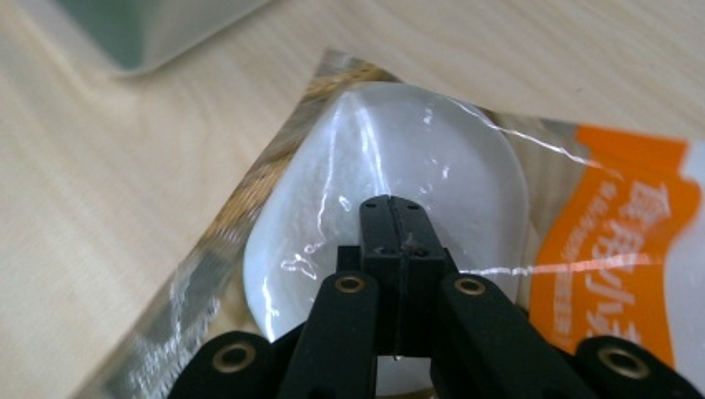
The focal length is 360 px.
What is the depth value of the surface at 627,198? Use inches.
4.7

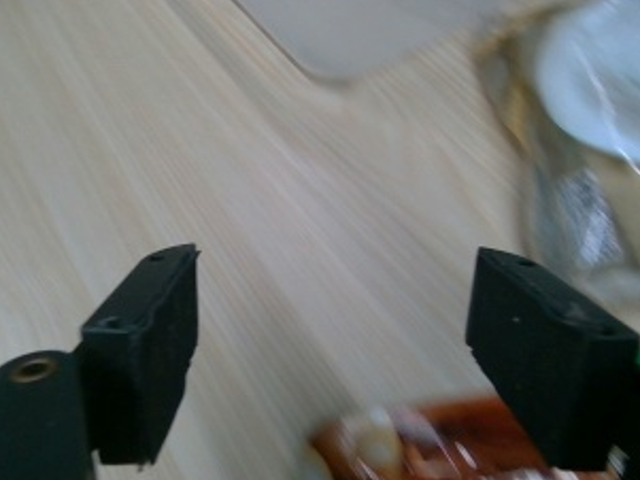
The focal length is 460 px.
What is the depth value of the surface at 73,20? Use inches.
9.1

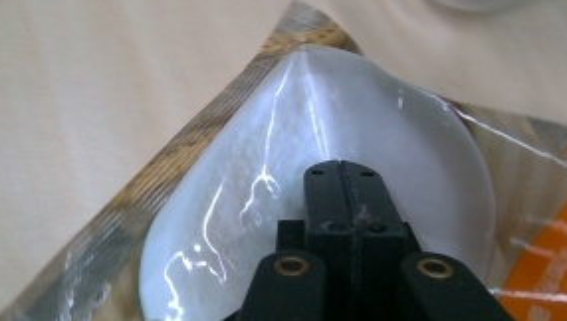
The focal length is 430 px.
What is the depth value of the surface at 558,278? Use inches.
4.0

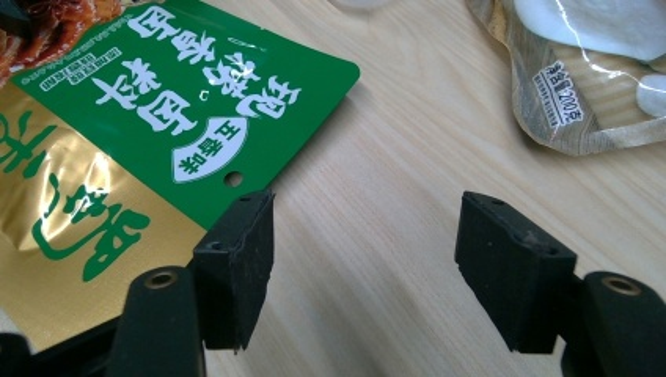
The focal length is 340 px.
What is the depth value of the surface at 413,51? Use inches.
7.7

